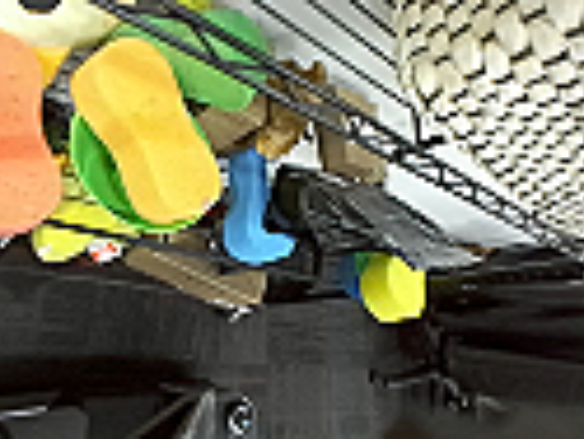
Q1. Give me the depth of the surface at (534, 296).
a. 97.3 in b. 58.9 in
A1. b

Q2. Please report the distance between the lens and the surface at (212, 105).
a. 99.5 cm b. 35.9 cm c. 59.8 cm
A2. c

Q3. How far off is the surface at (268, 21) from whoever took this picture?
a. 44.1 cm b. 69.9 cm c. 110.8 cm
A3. b

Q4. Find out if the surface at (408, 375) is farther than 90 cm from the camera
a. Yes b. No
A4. a

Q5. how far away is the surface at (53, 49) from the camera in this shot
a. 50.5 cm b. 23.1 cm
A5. a

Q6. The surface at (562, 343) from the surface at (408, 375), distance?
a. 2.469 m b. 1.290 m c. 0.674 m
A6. c

